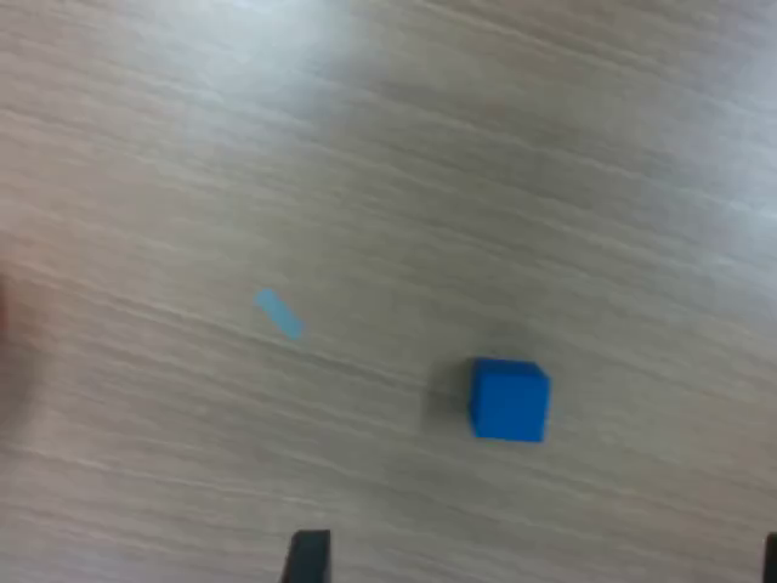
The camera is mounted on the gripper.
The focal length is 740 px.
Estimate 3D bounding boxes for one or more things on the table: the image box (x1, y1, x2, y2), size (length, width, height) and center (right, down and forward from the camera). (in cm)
1. blue cube: [470, 358, 550, 442], [2.8, 2.7, 2.6], [4.6, 4.0, 29.0] cm

